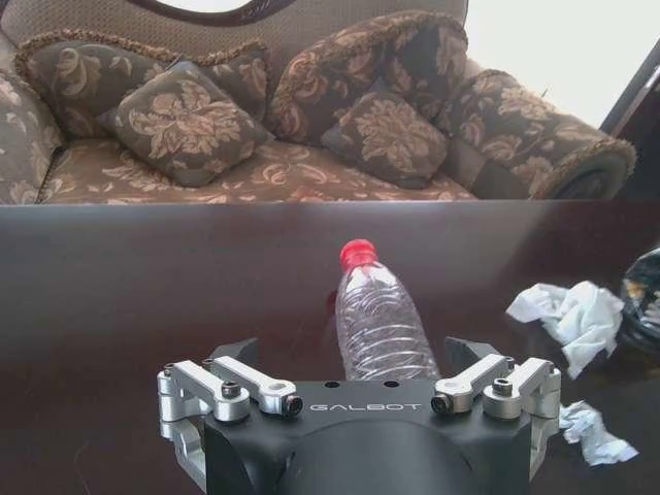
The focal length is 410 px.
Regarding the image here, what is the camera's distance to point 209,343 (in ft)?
0.988

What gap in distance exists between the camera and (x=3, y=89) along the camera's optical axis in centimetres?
96.4

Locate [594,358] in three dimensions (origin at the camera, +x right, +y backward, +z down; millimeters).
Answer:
(243, -372, 100)

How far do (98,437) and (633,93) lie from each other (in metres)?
2.246

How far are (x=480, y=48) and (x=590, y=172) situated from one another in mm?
1550

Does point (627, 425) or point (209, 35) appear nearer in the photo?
point (627, 425)

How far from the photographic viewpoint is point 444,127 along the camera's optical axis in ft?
4.874

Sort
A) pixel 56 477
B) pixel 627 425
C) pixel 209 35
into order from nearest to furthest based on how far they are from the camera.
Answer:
pixel 56 477, pixel 627 425, pixel 209 35

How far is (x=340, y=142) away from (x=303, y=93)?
203 millimetres

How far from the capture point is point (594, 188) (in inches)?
46.98

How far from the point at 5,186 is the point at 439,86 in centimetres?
128.9

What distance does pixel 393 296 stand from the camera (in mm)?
270

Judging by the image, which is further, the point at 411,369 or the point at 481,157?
the point at 481,157

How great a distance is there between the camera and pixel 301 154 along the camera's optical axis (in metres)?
1.298

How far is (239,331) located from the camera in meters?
0.317

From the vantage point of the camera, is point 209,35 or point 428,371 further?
point 209,35

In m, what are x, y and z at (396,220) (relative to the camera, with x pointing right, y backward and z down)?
(0.076, -0.480, -0.037)

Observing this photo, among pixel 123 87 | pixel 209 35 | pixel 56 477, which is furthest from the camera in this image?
pixel 209 35

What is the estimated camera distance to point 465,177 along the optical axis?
1.392m

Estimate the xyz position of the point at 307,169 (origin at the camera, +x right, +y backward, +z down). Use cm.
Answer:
(-7.3, -122.9, -24.6)

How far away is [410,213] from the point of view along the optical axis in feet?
1.636

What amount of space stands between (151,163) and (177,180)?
0.090 meters

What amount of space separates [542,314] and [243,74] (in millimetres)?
1178
